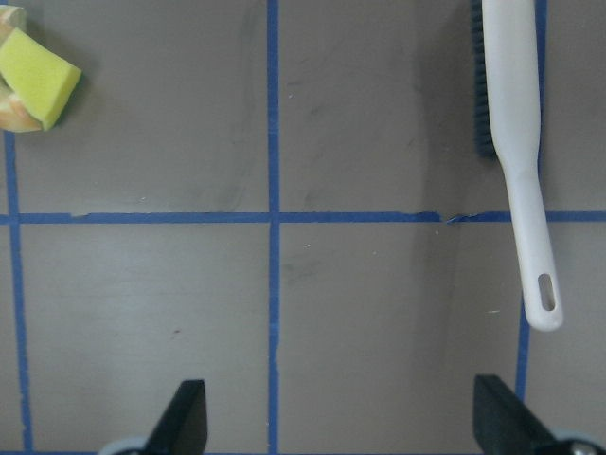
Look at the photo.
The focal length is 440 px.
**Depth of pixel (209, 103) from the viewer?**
393 millimeters

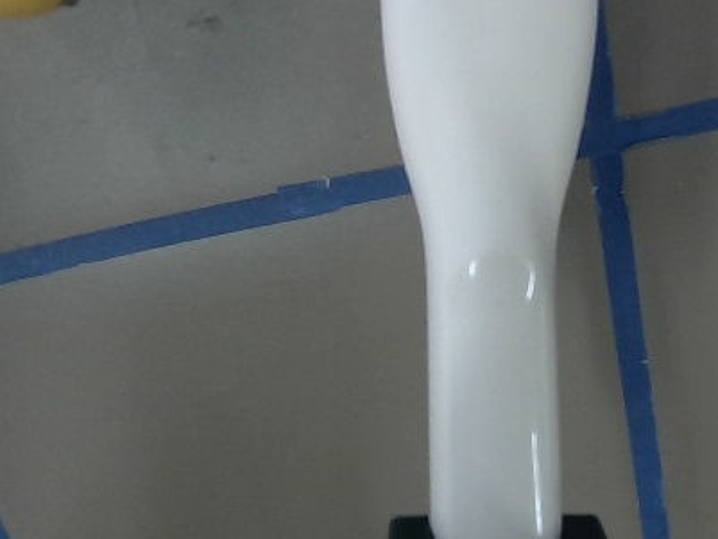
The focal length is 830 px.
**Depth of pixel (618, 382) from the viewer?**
279 millimeters

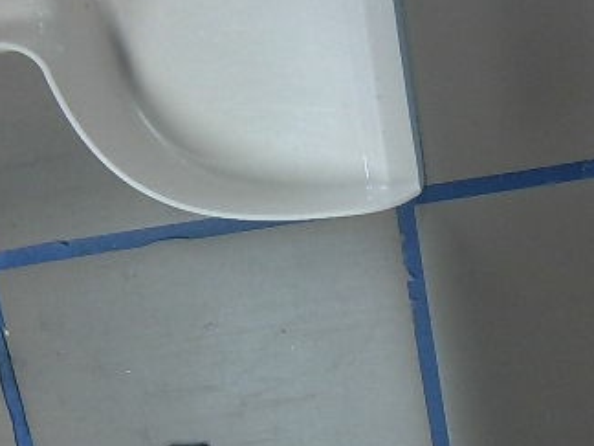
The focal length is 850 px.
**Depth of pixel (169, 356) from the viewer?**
482 millimeters

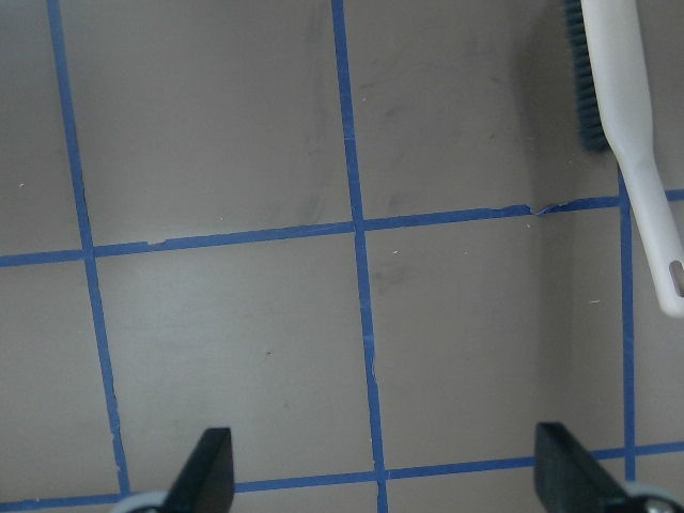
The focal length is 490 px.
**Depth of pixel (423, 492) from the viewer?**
474 millimeters

